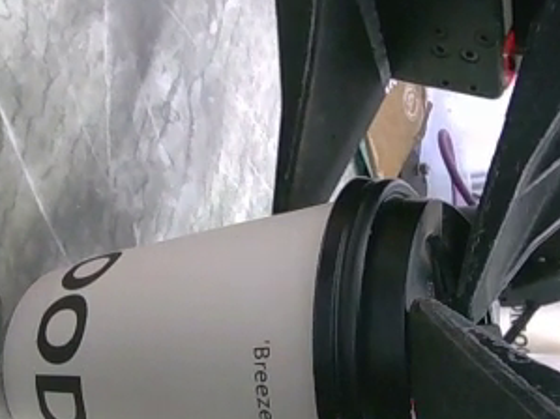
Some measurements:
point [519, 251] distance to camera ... 20.5cm
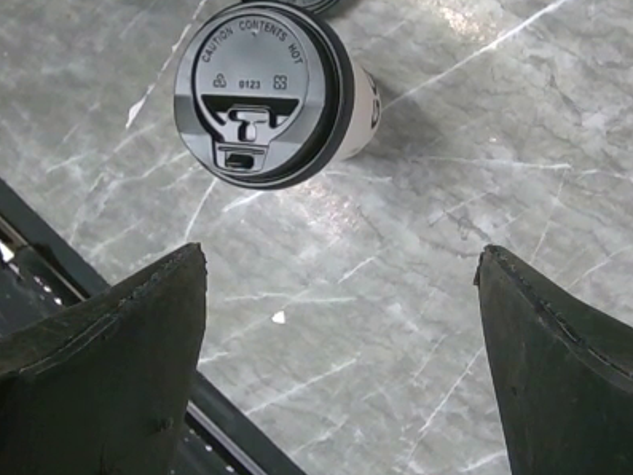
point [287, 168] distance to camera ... 28.4cm
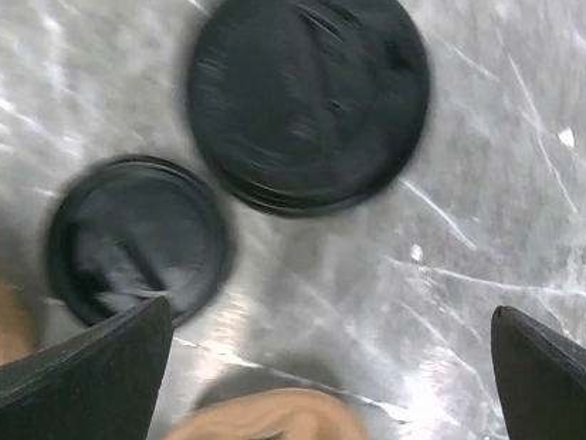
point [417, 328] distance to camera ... 29.6cm
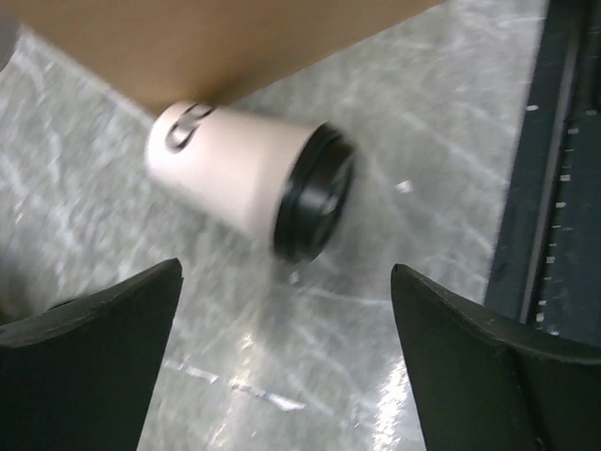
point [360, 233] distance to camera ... 27.2cm
